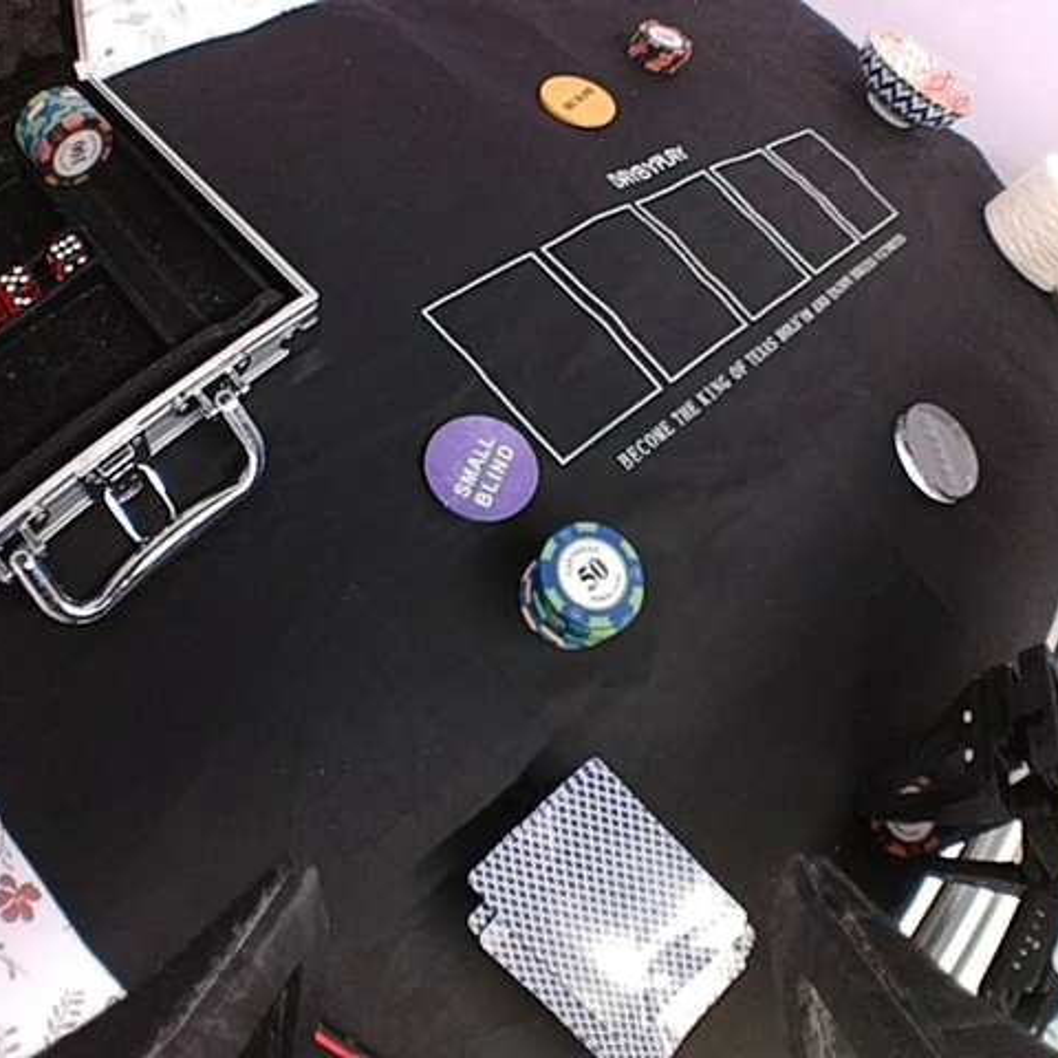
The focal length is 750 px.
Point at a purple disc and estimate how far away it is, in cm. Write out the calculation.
Position in the image: (481, 463)
Endpoints: (426, 469), (536, 469)
Span in pixels = 536 - 426 = 110 px
Real span ≈ 4.5 cm
Distance from the camera = focal length · real span / span in pixels = 750 · 4.5 / 110 = 30.7 cm
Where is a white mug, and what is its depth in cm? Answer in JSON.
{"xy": [1050, 221], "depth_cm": 49.1}
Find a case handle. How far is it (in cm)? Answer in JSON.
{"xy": [184, 527], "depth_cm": 25.0}
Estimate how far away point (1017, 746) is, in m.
0.242
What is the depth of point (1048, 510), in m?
0.419
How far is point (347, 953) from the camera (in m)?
0.220
